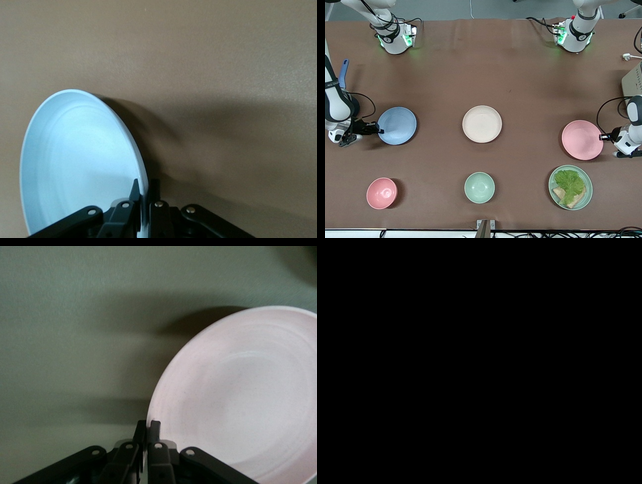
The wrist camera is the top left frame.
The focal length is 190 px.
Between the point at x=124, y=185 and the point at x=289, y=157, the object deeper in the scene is the point at x=124, y=185.
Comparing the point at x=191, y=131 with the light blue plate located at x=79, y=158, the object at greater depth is the light blue plate located at x=79, y=158.
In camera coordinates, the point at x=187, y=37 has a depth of 154 mm.
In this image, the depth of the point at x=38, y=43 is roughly 247 mm.
